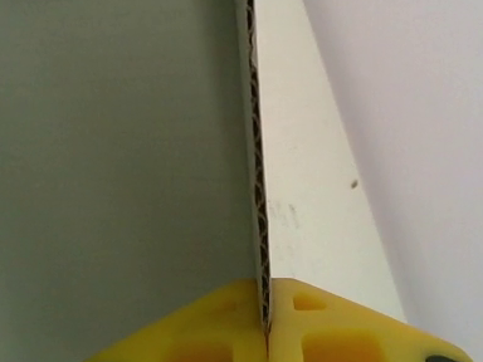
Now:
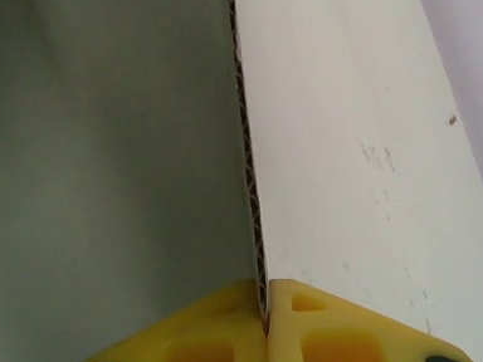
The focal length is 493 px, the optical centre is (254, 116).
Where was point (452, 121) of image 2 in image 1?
[353, 185]
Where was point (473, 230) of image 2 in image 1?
[374, 292]
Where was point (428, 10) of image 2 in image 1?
[332, 81]
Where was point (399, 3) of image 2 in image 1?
[306, 72]
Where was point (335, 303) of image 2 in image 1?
on the gripper
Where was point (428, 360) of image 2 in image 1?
on the gripper
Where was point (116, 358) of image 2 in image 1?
on the gripper
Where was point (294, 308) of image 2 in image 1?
on the gripper
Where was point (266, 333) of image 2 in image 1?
on the gripper
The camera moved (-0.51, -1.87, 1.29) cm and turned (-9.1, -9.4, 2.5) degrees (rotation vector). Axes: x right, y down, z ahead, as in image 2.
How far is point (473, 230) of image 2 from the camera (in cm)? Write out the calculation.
Same point in image 1: (374, 292)
Lens distortion: small
With the camera's turn undone = (374, 292) rotated by (9.1, 9.4, -2.5) degrees = (463, 208)
Parallax in y = 208 - 230 = -22 px
Pixels from centre = 208 - 116 = 92 px
Depth = (focal length * move down - pixels from centre * move ahead) / parallax = (493 * (-1.87) - 92 * 1.29) / (-22) = (-921.91 - 118.68) / (-22) = -1040.59 / (-22) = 47.3 cm
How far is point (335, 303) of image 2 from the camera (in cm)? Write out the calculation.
Same point in image 1: it moves with the camera, so can't triangulate
Depth by eye ≈ 7.9 cm
